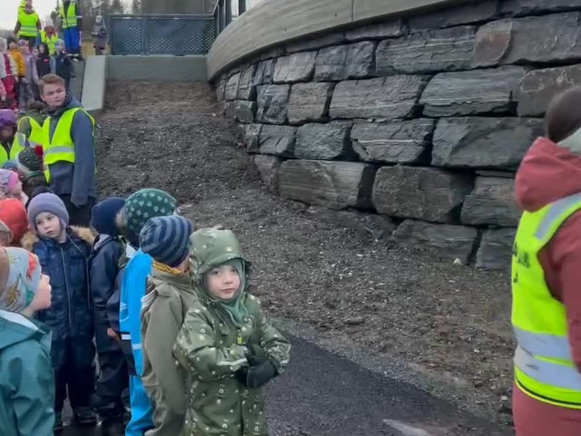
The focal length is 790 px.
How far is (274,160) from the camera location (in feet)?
32.5

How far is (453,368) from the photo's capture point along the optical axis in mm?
5122

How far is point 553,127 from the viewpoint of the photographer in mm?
2330

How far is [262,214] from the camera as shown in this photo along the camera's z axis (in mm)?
9009

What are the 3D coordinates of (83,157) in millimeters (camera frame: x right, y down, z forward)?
(-1754, -512, 6650)

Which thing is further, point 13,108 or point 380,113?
point 13,108

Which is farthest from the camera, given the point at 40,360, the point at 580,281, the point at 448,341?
the point at 448,341

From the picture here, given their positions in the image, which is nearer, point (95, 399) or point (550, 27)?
point (95, 399)

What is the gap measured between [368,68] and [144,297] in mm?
5132

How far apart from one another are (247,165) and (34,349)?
8.30 m

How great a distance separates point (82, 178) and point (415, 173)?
2.93m

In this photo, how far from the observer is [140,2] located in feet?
157

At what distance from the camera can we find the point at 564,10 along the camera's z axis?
19.3 ft

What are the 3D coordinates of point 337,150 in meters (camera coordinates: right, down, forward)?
(0.48, -0.70, 8.29)

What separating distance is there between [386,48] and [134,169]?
16.3 feet

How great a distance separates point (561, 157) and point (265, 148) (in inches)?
316

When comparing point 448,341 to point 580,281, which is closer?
point 580,281

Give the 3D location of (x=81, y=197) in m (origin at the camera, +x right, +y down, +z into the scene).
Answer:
(-1.77, -0.17, 6.63)

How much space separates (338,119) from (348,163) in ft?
1.84

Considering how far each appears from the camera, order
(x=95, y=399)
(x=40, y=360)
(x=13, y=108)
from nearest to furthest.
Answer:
(x=40, y=360) → (x=95, y=399) → (x=13, y=108)

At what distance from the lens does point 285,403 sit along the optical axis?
4.83m

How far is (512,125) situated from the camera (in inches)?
247

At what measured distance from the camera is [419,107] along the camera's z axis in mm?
7213
